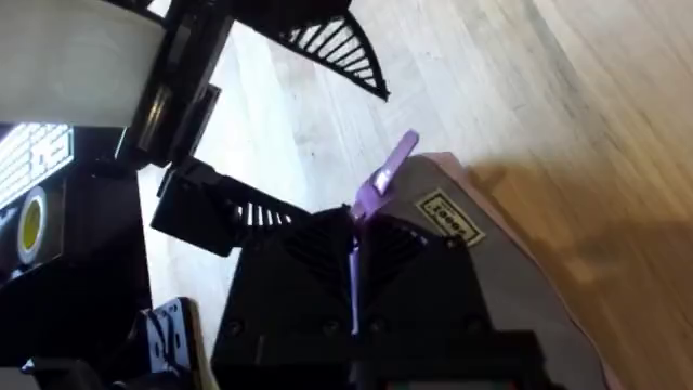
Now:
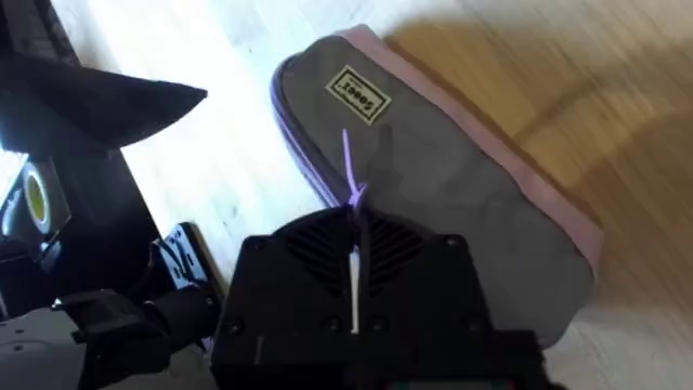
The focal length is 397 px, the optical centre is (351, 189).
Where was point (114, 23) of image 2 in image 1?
hidden
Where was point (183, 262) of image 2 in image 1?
[169, 342]
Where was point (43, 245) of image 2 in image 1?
[16, 273]
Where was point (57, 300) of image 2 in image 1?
[30, 362]
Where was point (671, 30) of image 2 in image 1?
out of view
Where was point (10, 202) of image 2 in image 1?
[0, 218]
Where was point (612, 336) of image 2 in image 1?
out of view
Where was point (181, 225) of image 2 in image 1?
[180, 300]
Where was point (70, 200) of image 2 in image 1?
[67, 237]
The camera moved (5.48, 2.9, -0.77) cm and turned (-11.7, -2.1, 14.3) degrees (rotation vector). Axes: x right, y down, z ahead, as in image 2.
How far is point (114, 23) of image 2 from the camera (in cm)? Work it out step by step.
In image 1: hidden, so can't triangulate
Depth ≈ 50.3 cm
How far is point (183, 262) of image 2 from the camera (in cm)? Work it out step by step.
In image 1: (169, 342)
Lens distortion: small
With the camera's turn undone = (169, 342) rotated by (11.7, 2.1, -14.3) degrees = (227, 288)
Parallax in x = 227 - 183 = 44 px
Pixels from centre = 227 - 351 = -124 px
Depth = (focal length × move right - pixels from centre × move ahead) / parallax = (397 × 5.48 - (-124) × (-0.77)) / 44 = (2175.56 - 95.48) / 44 = 2080.08 / 44 = 47.3 cm
